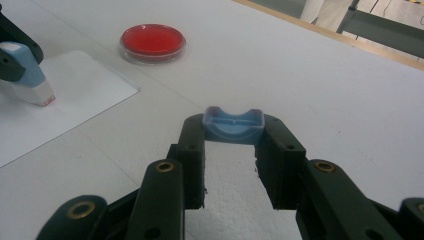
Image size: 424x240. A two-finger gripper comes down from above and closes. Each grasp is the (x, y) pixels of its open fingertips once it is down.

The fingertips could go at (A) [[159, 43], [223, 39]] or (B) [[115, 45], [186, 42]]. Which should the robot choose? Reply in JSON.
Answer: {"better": "B", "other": "finger_hits_object"}

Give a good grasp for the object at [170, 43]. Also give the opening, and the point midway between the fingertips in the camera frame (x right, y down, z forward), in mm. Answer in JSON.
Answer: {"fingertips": [[116, 47], [189, 47]], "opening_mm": 90, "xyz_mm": [-73, -92, 276]}

